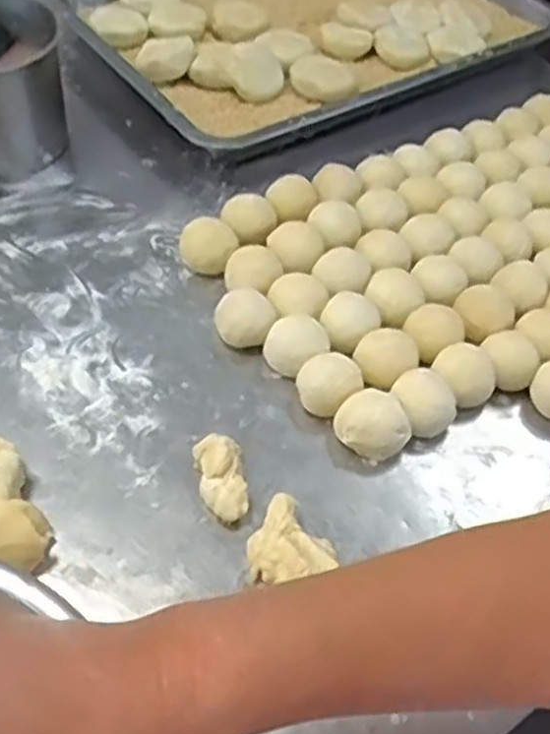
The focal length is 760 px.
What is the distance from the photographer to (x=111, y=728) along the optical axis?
240 millimetres

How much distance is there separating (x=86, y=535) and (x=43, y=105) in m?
0.397

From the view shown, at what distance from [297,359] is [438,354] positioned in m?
0.102

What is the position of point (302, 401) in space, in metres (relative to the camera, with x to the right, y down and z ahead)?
(0.020, 0.025, 0.537)

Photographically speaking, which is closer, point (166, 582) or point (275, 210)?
point (166, 582)

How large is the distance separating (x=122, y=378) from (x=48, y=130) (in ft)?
0.898

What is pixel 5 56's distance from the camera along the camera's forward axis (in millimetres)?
696

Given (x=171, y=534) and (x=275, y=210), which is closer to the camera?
(x=171, y=534)

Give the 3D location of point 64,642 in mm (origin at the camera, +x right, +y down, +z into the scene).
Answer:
(-71, 94, 257)

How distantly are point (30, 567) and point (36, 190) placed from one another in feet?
1.176

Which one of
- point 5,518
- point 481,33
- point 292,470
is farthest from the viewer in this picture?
point 481,33

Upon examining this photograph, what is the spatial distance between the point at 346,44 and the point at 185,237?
1.108 ft

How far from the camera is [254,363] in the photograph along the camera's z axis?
0.568m

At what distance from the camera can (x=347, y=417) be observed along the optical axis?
51.6cm

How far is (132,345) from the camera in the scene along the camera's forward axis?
0.572m

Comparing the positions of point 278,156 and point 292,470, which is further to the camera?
point 278,156

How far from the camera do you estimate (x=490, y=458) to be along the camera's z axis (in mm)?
531

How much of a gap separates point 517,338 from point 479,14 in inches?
19.41

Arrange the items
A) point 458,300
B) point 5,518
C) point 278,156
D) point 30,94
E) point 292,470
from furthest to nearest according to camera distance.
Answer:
point 278,156 > point 30,94 > point 458,300 > point 292,470 > point 5,518

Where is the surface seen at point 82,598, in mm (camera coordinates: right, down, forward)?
(-112, 135, 442)

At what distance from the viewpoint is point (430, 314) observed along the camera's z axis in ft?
1.880

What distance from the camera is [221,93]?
2.480 feet

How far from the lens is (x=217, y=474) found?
0.486 meters
